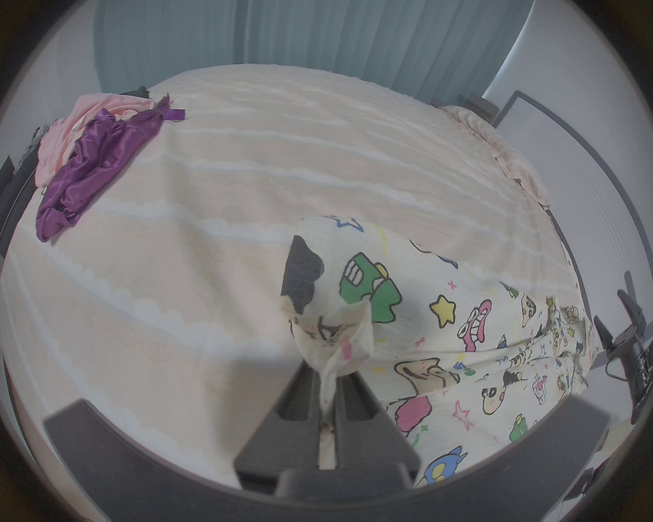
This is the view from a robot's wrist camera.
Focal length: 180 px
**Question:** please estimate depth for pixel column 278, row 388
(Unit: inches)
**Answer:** Roughly 3.2 in from the viewpoint.

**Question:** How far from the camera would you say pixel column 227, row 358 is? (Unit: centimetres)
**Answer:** That's 8.2 cm.

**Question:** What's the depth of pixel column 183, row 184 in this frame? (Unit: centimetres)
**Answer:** Depth: 13.0 cm.

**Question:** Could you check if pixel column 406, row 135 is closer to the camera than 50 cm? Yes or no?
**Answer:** Yes.

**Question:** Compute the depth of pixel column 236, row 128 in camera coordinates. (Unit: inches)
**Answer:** Its depth is about 7.4 in.

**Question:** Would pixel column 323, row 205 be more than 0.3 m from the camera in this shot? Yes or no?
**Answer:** No.

